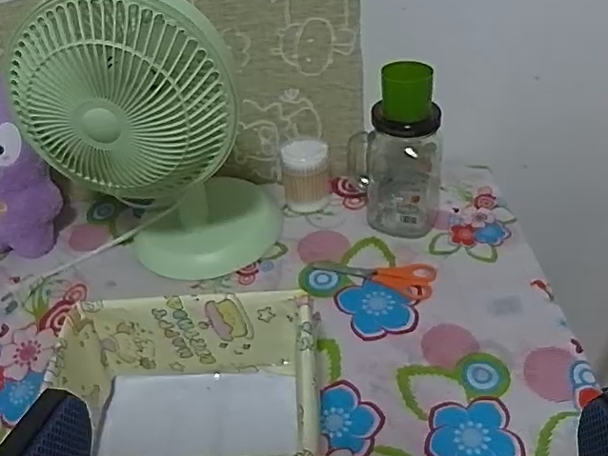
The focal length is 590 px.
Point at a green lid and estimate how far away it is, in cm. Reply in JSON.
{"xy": [404, 81], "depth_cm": 55.1}
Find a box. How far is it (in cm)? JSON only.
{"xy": [197, 390], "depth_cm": 48.8}
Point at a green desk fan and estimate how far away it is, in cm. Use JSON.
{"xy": [118, 76], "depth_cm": 42.2}
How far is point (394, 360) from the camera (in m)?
0.518
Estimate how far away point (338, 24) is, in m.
0.649
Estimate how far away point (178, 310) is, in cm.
45.6
